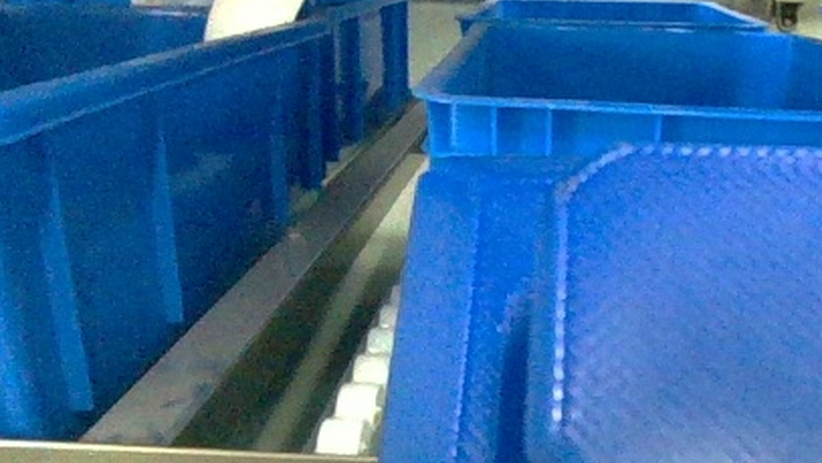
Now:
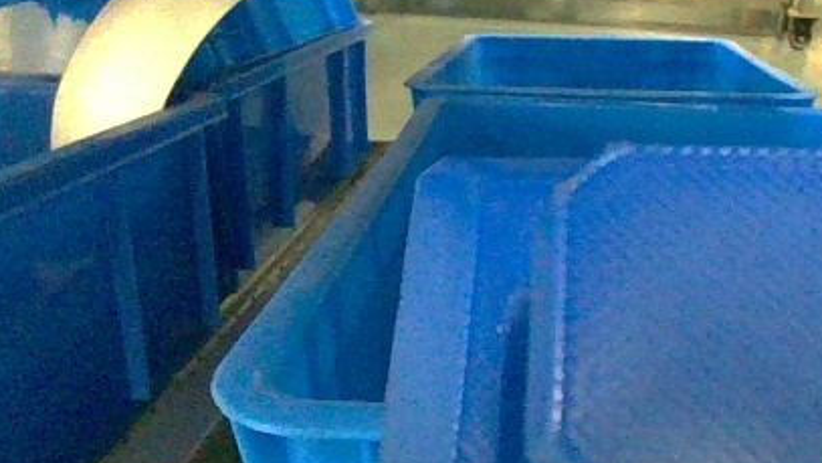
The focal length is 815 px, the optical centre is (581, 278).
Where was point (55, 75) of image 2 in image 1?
[197, 6]
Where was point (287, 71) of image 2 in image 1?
[360, 13]
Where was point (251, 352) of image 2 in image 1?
[425, 87]
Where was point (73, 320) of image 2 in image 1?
[251, 150]
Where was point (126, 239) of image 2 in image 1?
[278, 104]
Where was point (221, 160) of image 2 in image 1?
[321, 71]
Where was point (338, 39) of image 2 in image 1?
out of view
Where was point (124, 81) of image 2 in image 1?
[262, 4]
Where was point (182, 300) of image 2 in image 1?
[301, 164]
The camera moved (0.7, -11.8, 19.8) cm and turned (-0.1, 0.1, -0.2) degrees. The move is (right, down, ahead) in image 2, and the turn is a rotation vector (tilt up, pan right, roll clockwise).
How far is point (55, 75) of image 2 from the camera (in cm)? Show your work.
Same point in image 1: (197, 6)
Lens distortion: small
With the camera's turn undone = (197, 6) rotated by (0.1, -0.1, 0.2) degrees = (196, 3)
Shift in x = 196 - 55 = 141 px
Pixels from centre = 196 - 581 = -385 px
Depth = (focal length * move right - pixels from centre * move ahead) / shift = (815 * 0.7 - (-385) * 19.8) / 141 = (570.5 - (-7623)) / 141 = 8193.5 / 141 = 58.1 cm
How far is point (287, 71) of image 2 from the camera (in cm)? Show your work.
Same point in image 1: (360, 13)
Lens distortion: small
With the camera's turn undone = (360, 13) rotated by (0.1, -0.1, 0.2) degrees = (359, 11)
Shift in x = 359 - 287 = 72 px
Pixels from centre = 359 - 581 = -222 px
Depth = (focal length * move right - pixels from centre * move ahead) / shift = (815 * 0.7 - (-222) * 19.8) / 72 = (570.5 - (-4395.6)) / 72 = 4966.1 / 72 = 69.0 cm
